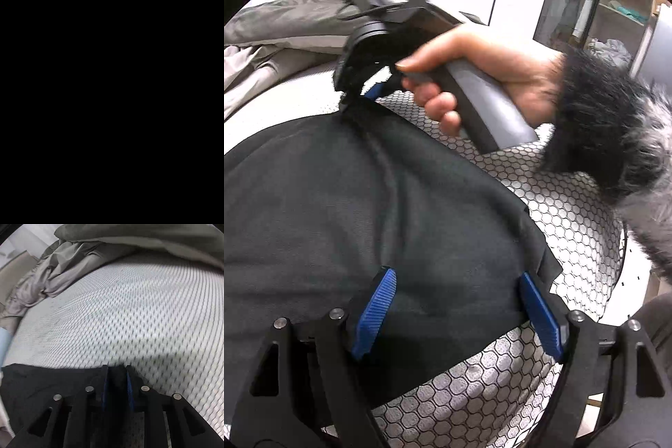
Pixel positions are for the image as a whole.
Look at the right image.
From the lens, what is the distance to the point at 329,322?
67 millimetres

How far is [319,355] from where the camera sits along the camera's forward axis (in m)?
0.051

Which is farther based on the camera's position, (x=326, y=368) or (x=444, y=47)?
(x=444, y=47)

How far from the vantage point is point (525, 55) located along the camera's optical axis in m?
0.092

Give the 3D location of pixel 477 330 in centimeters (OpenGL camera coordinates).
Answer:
(1.6, -5.9, -10.8)

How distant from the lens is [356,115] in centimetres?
17.7

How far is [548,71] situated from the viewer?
0.092 meters

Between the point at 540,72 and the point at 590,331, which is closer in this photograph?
the point at 590,331

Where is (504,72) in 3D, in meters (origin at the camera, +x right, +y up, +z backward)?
(0.034, 0.095, -0.106)

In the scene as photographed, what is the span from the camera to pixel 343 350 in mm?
57

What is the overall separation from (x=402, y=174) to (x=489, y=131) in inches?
2.76

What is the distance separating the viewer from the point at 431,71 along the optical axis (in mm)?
123

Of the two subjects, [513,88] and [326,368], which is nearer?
[326,368]

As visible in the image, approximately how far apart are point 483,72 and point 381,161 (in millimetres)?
101

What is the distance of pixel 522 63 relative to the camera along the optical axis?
3.77 inches

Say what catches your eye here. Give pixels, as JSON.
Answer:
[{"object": "hexagon-patterned cover", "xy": [566, 220]}, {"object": "furry grey-and-black sleeve", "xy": [652, 165]}, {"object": "dark grey pants", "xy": [360, 224]}]

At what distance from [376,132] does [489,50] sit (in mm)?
114

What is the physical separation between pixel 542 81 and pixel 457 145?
0.342 ft
